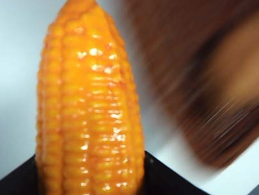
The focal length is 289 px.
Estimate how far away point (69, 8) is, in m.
0.117
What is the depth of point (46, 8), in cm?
37.6
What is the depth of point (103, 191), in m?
0.099
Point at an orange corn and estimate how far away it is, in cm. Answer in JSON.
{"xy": [88, 128], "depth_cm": 10.2}
